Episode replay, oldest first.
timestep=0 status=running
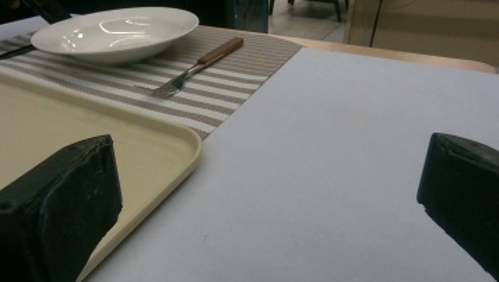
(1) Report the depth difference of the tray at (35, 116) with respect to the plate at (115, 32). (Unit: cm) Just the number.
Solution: -18.5
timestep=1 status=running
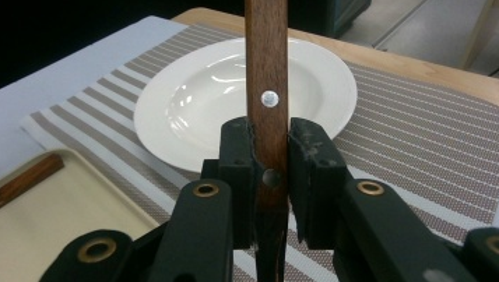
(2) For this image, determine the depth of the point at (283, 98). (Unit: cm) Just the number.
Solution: 9.7
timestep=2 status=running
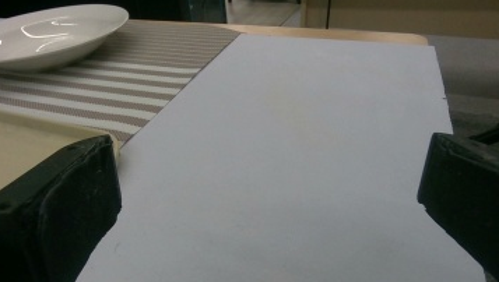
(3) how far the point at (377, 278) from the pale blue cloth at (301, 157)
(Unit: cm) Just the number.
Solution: 9.4
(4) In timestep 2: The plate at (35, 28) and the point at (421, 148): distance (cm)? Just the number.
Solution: 51.5
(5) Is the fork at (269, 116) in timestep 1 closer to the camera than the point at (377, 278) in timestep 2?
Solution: yep
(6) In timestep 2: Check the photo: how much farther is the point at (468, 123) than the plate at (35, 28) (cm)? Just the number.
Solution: 90.9
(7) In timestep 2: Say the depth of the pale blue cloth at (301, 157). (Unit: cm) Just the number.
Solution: 21.5
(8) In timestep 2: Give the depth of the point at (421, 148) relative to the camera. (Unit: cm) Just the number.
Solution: 21.2
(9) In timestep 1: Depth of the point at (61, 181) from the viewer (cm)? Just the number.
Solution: 28.5
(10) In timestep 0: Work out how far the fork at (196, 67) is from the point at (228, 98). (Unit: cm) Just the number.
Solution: 8.4
